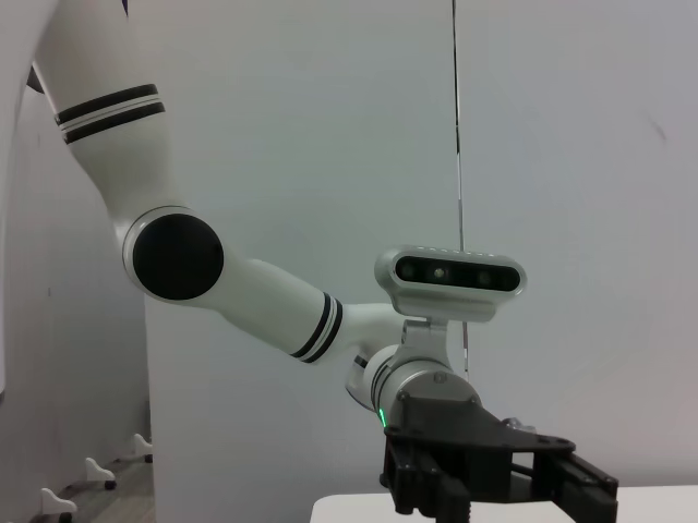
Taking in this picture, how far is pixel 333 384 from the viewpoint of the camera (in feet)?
2.692

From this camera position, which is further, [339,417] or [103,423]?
[103,423]

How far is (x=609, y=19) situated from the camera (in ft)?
2.583

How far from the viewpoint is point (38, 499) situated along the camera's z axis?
259.3cm

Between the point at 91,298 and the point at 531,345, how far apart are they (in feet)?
7.747

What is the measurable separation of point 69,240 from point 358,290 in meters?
2.248

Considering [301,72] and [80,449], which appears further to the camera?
[80,449]

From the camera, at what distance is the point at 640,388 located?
79.2cm

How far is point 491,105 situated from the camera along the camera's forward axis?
80.0 cm

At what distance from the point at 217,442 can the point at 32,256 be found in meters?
2.155

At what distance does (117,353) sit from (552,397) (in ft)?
7.854

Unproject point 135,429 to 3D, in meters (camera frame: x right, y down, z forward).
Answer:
(-0.972, 0.736, 2.935)

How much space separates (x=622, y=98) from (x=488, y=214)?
20.5cm

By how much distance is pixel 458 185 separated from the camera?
0.803 m

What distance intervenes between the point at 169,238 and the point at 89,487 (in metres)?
2.581

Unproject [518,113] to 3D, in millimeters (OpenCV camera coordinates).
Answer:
(195, -180, 797)

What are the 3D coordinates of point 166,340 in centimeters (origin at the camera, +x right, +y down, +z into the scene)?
(-24.0, 9.8, 83.7)

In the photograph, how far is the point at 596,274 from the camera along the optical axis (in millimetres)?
793

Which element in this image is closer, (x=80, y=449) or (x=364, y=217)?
(x=364, y=217)

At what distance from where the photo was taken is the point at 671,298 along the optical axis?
2.583ft

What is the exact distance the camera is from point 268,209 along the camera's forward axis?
82.2cm
